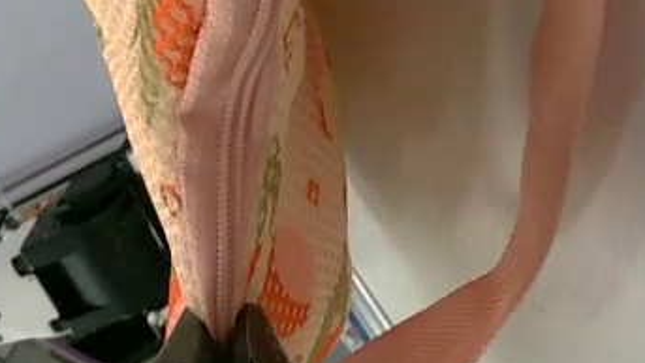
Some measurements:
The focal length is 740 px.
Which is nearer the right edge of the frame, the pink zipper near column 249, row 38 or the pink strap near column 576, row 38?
the pink strap
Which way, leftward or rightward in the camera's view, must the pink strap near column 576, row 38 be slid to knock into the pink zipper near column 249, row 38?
leftward
